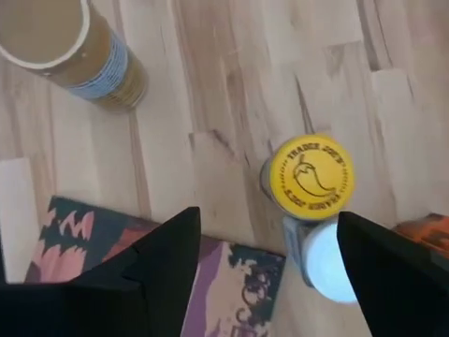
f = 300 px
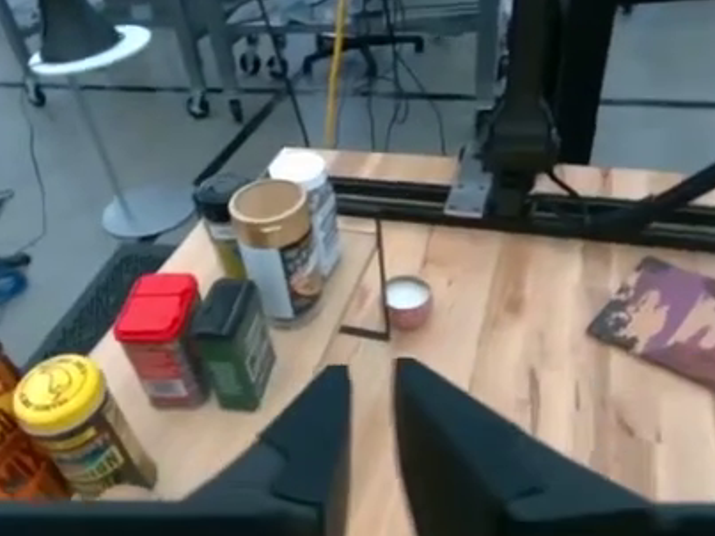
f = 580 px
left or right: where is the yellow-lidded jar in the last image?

left

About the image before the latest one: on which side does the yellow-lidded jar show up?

right

